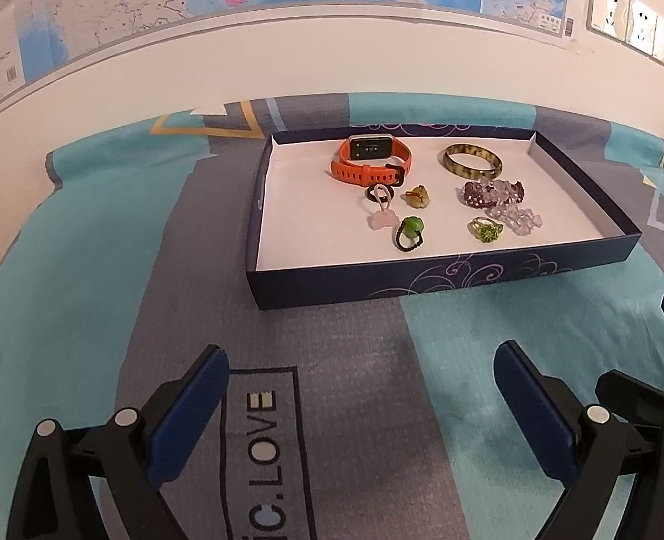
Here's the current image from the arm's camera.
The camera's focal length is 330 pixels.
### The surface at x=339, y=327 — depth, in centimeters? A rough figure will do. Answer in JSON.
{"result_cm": 18}

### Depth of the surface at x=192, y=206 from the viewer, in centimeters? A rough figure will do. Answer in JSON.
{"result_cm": 26}

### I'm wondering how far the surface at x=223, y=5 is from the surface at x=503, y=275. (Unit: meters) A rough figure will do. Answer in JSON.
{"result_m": 0.38}

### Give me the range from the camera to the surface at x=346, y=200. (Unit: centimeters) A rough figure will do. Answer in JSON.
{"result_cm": 26}

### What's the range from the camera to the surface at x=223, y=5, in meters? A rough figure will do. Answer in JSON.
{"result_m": 0.26}

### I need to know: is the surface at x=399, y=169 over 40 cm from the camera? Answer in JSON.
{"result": false}

